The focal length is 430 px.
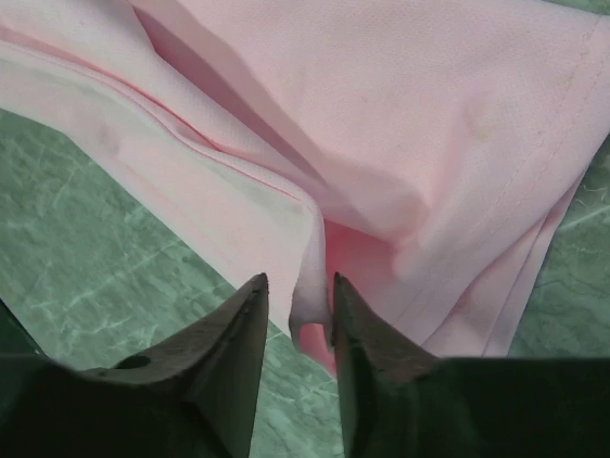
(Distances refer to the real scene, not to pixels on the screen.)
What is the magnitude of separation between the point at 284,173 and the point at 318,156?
21 millimetres

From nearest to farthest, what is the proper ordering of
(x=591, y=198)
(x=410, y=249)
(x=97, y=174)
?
1. (x=591, y=198)
2. (x=410, y=249)
3. (x=97, y=174)

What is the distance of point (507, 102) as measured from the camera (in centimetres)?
14.5

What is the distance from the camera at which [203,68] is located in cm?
20.9

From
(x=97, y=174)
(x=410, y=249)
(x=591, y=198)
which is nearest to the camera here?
(x=591, y=198)

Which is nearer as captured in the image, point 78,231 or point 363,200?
point 363,200

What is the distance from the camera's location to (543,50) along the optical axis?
5.39 inches

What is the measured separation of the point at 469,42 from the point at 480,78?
13 millimetres

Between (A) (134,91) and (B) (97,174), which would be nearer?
(A) (134,91)

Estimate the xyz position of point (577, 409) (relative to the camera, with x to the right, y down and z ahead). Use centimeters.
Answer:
(2.0, 1.3, 3.0)

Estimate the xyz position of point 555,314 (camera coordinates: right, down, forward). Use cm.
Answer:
(9.7, 3.3, 16.2)

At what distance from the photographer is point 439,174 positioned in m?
0.165

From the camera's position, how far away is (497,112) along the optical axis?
14.7cm

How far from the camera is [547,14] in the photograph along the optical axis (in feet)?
0.441

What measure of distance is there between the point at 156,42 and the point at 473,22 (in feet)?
0.505

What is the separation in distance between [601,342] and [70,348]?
1.228 ft

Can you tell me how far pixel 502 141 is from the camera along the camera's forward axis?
0.485 feet

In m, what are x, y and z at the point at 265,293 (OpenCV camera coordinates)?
(-0.013, 0.021, 0.142)

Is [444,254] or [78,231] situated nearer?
[444,254]

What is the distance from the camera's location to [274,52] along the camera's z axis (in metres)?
0.188

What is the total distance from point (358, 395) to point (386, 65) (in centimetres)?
13.4

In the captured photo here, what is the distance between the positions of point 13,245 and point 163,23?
0.256 metres

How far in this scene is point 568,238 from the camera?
0.153 meters
